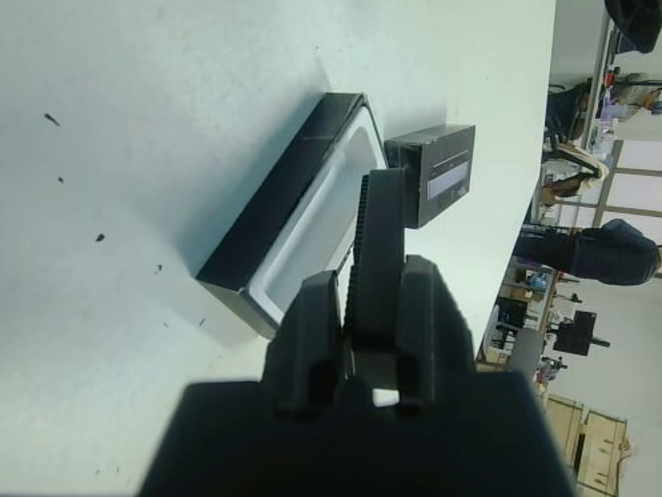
Ranking the spot at column 159, row 241 and the spot at column 428, row 125 by distance from the camera, which comes out farther?
spot at column 428, row 125
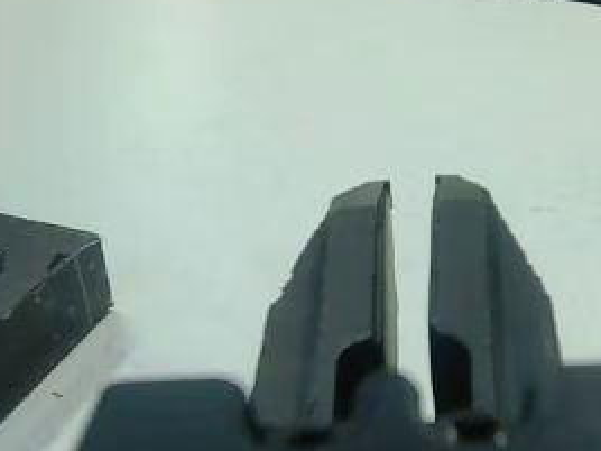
Ranking the spot at column 371, row 117 and the spot at column 407, row 72 by distance from the camera, which comes out farther?
spot at column 407, row 72
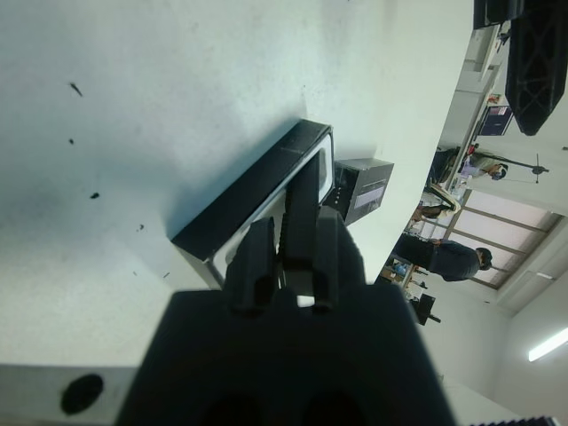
Ranking the spot at column 459, row 327 and the spot at column 19, row 322 by distance from the camera, which comes out farther?
spot at column 459, row 327
